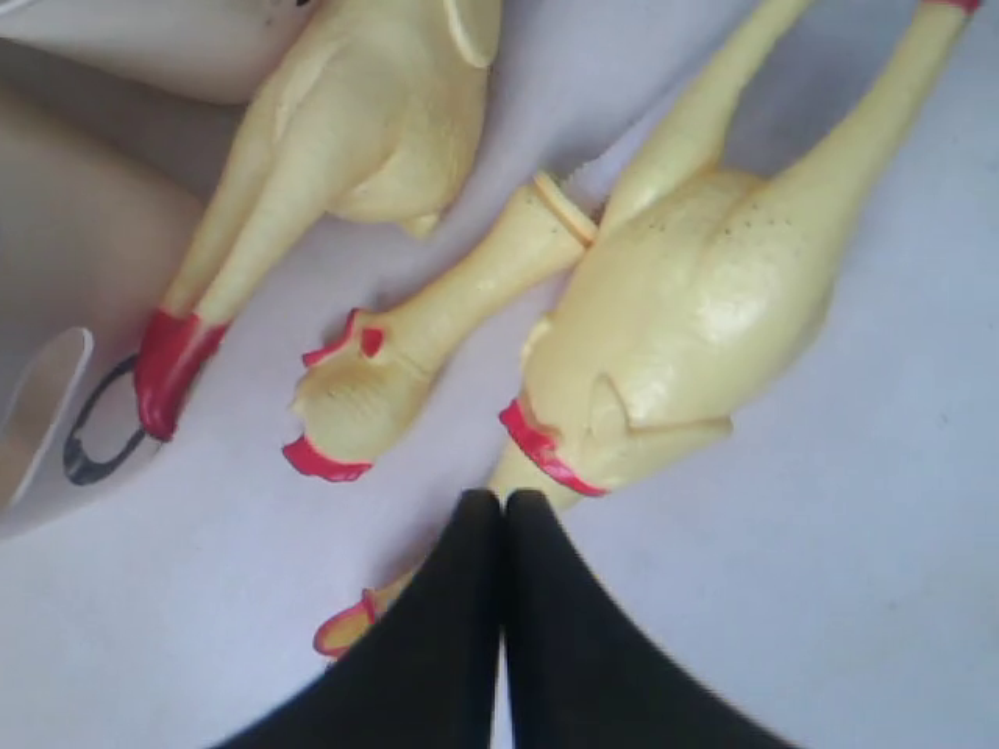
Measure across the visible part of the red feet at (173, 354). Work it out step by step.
Physical span ≈ 3.8 cm
Opposite edges: (141, 420), (193, 315)
Apparent span = sqrt((193 - 141)^2 + (420 - 315)^2) = 117 px
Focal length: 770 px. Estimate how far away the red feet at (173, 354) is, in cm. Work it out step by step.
Distance from the camera = focal length * physical span / apparent span = 770 * 3.8 / 117 = 25.0 cm
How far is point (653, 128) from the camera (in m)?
0.271
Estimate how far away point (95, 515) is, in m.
0.375
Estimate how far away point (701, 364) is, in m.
0.242
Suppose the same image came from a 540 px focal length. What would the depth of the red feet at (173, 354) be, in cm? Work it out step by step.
Distance from the camera = focal length * physical span / apparent span = 540 * 3.8 / 117 = 17.5 cm
